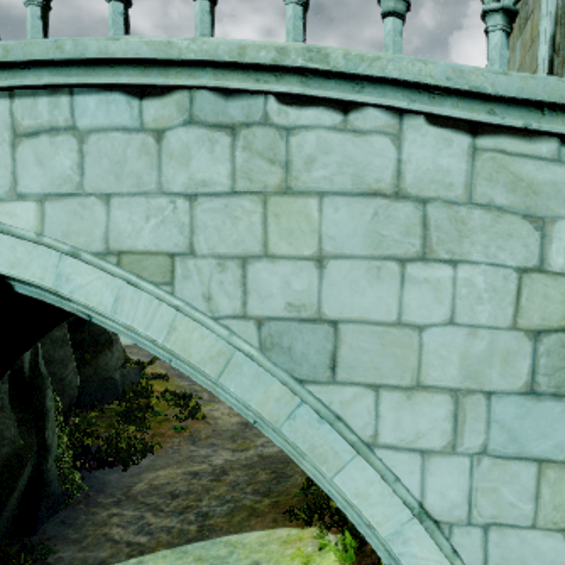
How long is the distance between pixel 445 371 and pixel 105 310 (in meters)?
2.45

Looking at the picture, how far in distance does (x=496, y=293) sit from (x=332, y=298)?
41.4 inches

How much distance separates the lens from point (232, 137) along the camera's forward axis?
3.77 m

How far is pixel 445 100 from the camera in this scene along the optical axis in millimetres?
3343

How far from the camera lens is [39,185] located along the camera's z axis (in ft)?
13.5

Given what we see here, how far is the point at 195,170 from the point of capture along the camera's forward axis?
3.83 m

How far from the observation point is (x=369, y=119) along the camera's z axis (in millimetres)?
3535

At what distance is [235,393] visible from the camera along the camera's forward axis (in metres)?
3.81

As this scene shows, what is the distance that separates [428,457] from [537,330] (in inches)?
42.8

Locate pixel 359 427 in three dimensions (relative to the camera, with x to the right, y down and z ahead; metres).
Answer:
(0.53, 0.99, 3.63)

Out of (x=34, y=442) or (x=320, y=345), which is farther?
(x=34, y=442)

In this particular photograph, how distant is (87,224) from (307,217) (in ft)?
5.37

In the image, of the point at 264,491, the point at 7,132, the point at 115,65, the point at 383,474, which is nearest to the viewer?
the point at 383,474

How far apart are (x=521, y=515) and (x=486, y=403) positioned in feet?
2.54

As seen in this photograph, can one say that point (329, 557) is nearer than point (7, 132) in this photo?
No

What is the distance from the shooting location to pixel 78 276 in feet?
13.3

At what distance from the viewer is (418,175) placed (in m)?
3.48

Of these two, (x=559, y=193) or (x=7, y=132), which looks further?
(x=7, y=132)

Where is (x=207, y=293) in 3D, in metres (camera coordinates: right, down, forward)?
(-0.53, 0.08, 3.86)

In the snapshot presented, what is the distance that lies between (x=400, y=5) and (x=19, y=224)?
3.12 meters

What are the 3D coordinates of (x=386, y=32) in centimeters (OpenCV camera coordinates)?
(70, -165, 369)

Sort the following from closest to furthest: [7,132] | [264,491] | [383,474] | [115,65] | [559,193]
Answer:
[559,193] → [383,474] → [115,65] → [7,132] → [264,491]

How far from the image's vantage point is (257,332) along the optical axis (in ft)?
12.4
